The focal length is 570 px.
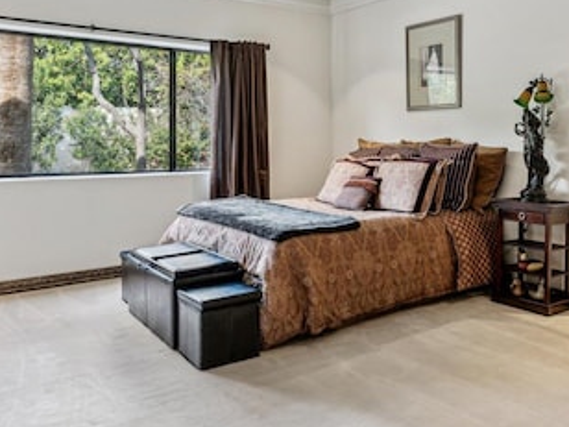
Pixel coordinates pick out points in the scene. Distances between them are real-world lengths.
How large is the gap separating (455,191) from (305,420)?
2298 millimetres

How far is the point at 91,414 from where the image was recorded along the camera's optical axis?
8.61 feet

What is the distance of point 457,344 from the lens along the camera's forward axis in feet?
10.6

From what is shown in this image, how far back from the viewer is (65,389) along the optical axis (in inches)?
114

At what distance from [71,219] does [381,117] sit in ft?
9.71

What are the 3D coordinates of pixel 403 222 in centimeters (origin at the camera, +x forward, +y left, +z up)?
(382, -82, -6)

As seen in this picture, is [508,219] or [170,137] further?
[170,137]

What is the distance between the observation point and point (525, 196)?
12.8 ft

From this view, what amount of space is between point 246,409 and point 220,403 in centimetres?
13

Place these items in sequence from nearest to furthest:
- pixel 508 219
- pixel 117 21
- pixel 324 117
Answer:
pixel 508 219
pixel 117 21
pixel 324 117

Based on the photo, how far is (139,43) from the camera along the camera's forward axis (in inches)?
202

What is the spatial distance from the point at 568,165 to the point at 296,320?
222 centimetres

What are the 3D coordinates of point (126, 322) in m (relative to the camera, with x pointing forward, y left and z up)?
(3.86, 1.00, -0.69)

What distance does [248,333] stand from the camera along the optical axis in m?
3.16

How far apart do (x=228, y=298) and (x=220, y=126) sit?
104 inches

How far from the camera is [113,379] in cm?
297

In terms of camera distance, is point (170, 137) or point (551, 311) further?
point (170, 137)

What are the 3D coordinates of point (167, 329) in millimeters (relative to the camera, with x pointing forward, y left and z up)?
(3390, 654, -650)

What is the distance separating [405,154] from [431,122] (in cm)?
51

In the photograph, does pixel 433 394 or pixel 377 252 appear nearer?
pixel 433 394

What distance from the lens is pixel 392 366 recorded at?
296 cm

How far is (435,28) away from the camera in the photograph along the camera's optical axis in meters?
4.76

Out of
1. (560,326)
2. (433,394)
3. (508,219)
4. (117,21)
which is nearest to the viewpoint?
(433,394)
